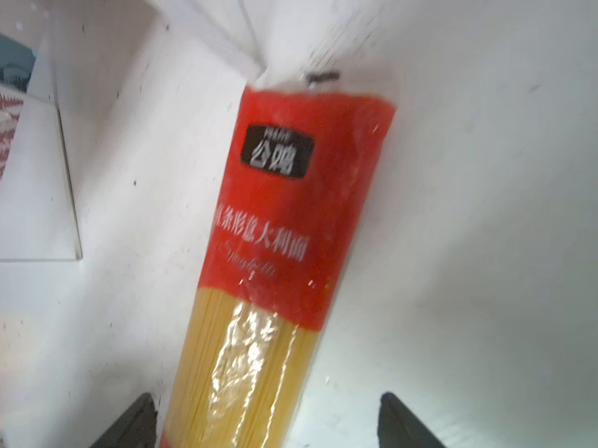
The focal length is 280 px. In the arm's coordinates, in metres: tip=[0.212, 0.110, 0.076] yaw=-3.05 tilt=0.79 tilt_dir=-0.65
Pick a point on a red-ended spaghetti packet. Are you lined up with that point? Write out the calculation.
Red-ended spaghetti packet: pixel (307, 143)
Spot straight below the gripper: (341, 351)
Offset right in the picture ≈ -0.004 m
Offset up in the picture ≈ 0.097 m
Picture right, in the arm's axes = (cos(yaw), sin(yaw)) = (cos(-3.05), sin(-3.05)) = (-0.996, -0.091)
Picture up, in the arm's axes = (-sin(yaw), cos(yaw)) = (0.091, -0.996)
Move = offset right × picture right + offset up × picture up = -0.004 × (-0.996, -0.091) + 0.097 × (0.091, -0.996) = (0.013, -0.096) m
Target = tip + move = (0.212, 0.110) + (0.013, -0.096) = (0.225, 0.014) m
Length of the move = √(0.013² + (-0.096)²) = 0.097 m
Lined up (within 0.02 m)? 0.097 ≥ 0.02, so no
